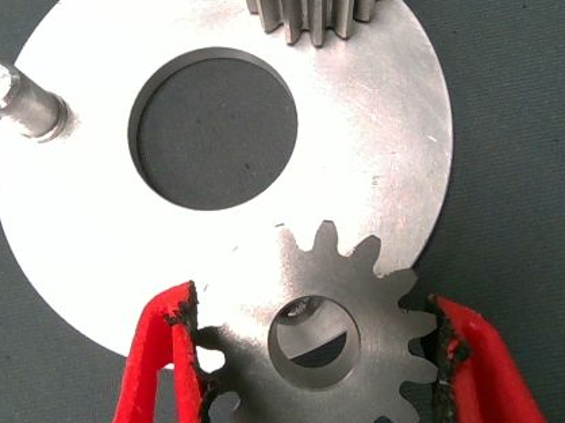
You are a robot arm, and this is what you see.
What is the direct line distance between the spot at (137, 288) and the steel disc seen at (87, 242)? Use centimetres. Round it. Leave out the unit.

2

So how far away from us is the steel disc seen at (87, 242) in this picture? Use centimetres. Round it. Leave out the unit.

15

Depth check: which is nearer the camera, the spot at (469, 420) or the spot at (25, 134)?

spot at (469, 420)

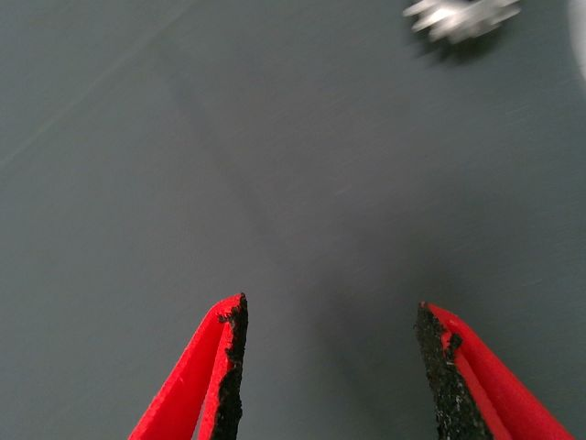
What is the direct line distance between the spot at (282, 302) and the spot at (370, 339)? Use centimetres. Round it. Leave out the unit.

5

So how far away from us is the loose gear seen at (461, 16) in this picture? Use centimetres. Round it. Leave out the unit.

14

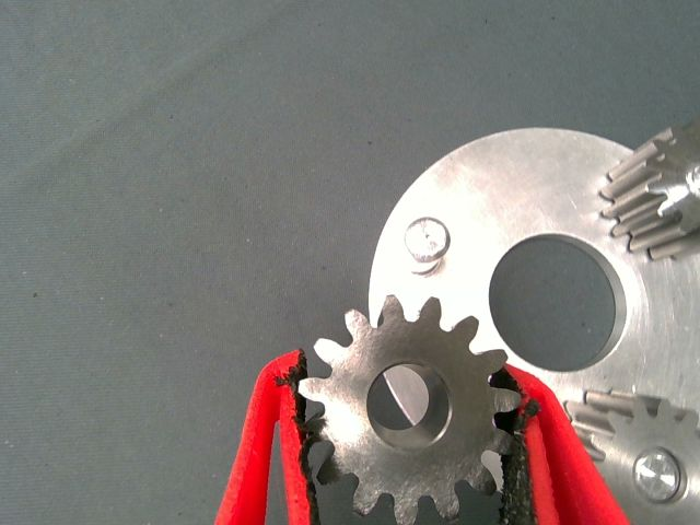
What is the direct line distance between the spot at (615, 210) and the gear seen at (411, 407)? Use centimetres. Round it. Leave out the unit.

10

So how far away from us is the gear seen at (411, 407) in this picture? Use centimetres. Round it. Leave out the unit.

14

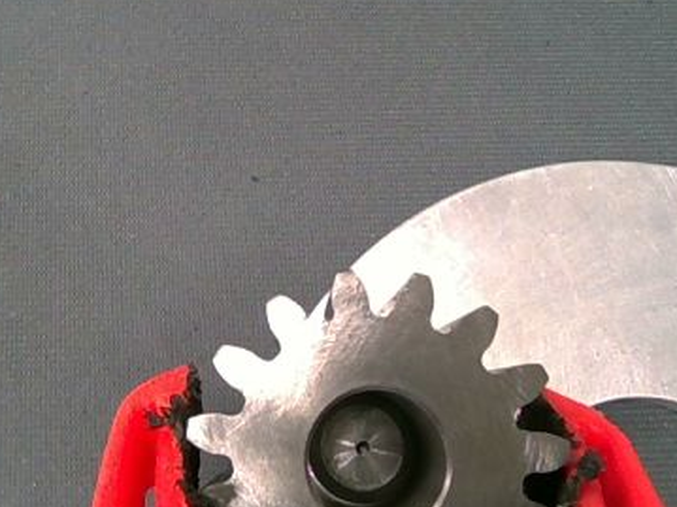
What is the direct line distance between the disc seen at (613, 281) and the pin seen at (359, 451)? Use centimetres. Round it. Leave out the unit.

7

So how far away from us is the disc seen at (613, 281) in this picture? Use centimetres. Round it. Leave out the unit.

13

